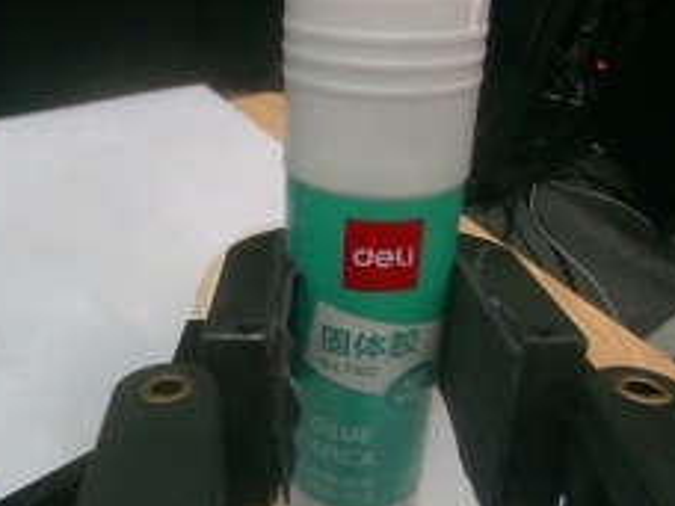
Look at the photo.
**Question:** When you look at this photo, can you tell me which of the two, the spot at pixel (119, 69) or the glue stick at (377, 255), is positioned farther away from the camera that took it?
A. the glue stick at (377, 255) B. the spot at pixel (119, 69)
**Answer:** B

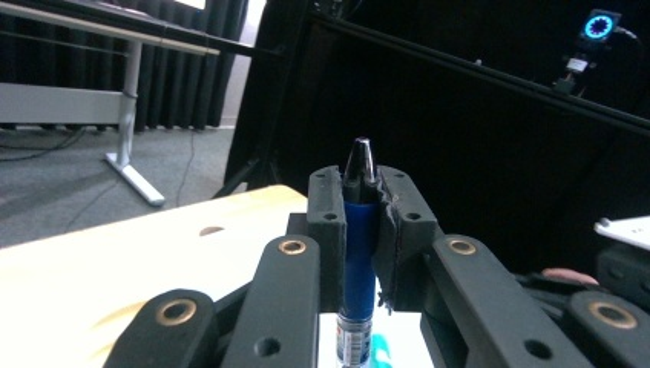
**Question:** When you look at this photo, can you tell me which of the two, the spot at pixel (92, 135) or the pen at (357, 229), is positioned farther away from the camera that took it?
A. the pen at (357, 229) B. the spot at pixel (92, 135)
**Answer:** B

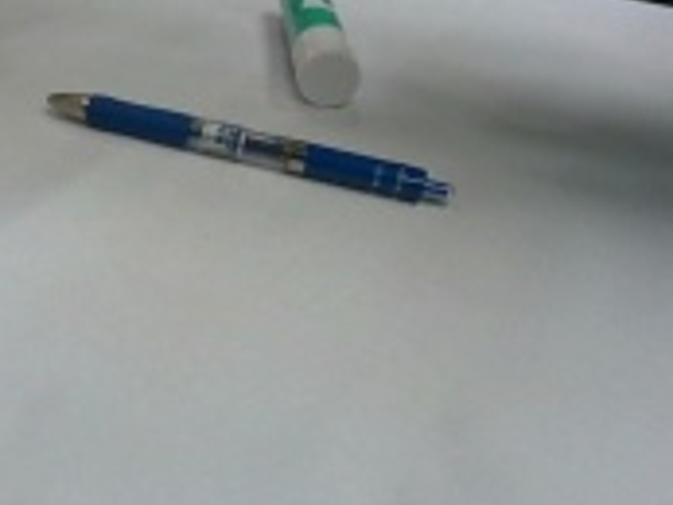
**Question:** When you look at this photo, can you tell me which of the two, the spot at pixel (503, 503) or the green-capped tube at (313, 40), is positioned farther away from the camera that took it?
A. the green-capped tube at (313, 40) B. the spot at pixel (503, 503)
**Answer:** A

